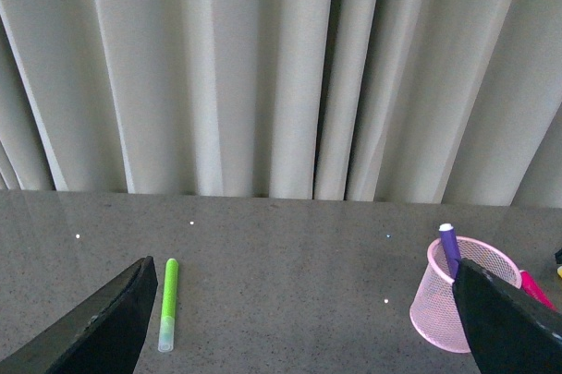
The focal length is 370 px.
Q1. If the hand keeps moving straight where it points, how far until the fingertips are level with the purple pen? Tell me briefly.
A1. Something like 247 mm.

Q2. Side of the purple pen with respect to the end effector: left or right? Tell me briefly.
A2. From what I can see, right.

